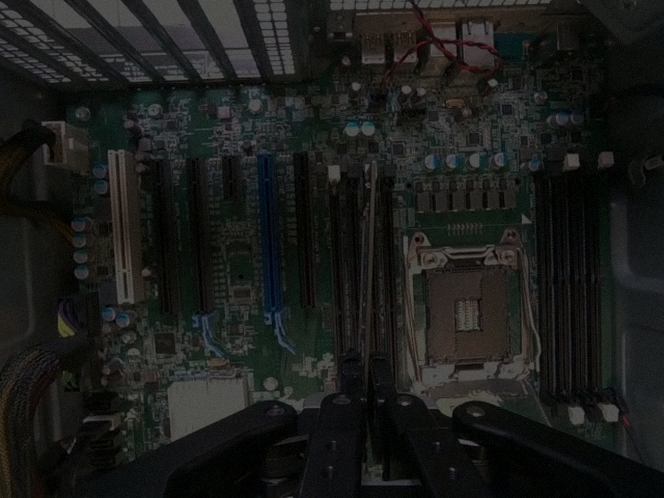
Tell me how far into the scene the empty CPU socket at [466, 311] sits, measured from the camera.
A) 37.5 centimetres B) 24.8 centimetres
B
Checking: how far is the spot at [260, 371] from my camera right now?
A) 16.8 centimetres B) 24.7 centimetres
B
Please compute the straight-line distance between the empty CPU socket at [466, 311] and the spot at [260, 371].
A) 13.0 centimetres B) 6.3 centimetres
A
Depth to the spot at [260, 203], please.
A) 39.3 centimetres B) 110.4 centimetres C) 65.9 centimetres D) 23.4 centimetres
D
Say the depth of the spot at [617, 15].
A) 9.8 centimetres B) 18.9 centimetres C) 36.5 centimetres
B
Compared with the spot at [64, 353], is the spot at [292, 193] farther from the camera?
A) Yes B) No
A
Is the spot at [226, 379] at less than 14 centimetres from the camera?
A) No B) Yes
A
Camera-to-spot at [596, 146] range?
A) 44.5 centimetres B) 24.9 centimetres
B
